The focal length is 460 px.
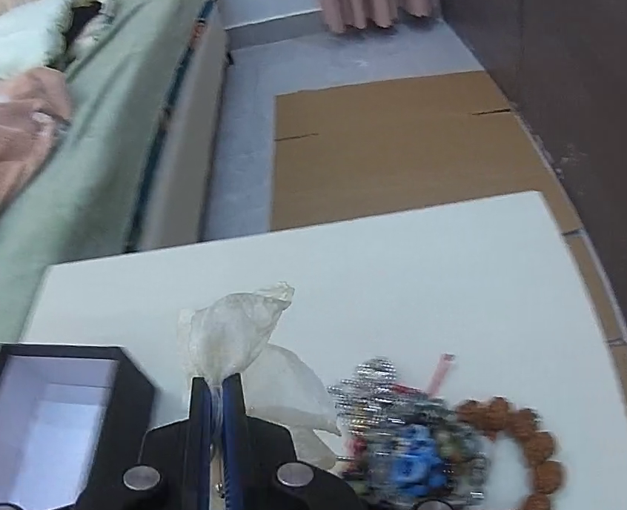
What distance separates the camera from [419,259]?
0.33 m

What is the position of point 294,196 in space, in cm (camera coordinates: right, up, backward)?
(-4.3, 13.6, -107.0)

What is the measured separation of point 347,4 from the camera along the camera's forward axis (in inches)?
57.05

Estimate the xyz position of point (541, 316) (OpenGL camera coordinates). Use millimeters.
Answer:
(155, -38, -277)

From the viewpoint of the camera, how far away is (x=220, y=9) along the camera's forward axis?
5.106 ft

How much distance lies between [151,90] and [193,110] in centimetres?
22.3

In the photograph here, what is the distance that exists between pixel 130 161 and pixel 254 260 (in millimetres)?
375

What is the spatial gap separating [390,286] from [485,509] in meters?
0.16

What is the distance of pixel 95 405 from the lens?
28.5 centimetres

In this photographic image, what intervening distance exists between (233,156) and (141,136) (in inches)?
21.61

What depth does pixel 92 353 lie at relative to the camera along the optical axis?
0.829 feet

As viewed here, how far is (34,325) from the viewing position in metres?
0.34

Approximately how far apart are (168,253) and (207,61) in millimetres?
988

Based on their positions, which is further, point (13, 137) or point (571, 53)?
point (571, 53)

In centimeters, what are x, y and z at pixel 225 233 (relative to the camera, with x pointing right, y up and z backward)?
(-19.9, 5.0, -102.9)

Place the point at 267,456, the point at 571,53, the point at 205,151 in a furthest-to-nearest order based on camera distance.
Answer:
the point at 205,151
the point at 571,53
the point at 267,456

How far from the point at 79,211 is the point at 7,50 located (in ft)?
1.76

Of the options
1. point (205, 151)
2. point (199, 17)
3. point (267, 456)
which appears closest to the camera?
point (267, 456)

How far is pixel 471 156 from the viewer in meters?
1.06

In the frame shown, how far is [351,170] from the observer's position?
109.8cm

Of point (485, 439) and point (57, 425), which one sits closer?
point (485, 439)

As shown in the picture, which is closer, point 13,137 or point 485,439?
point 485,439

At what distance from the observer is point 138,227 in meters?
0.64
